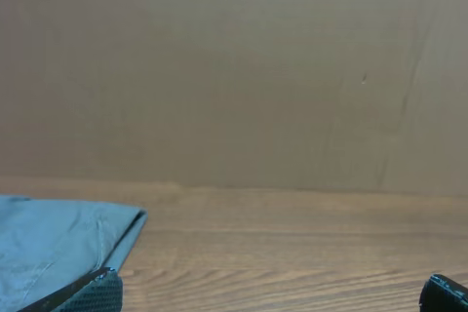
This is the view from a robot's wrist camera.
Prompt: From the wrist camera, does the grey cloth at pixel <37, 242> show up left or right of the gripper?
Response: Left.

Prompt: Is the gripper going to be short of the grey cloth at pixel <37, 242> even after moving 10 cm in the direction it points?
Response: Yes.

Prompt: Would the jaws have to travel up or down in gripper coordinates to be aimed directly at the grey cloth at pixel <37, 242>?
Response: Down.

